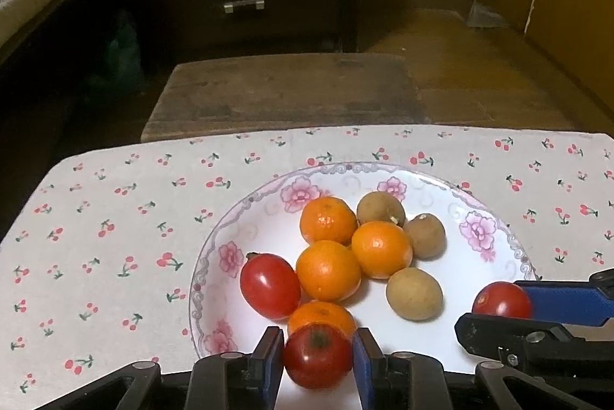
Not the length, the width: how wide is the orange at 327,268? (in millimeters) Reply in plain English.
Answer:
That'd be about 33 mm.
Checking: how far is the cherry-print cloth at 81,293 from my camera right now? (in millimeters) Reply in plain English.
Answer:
I'd estimate 234 mm.
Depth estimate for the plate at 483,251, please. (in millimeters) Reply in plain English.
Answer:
234 mm from the camera.
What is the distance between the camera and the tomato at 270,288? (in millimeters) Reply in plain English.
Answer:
Roughly 204 mm from the viewpoint.
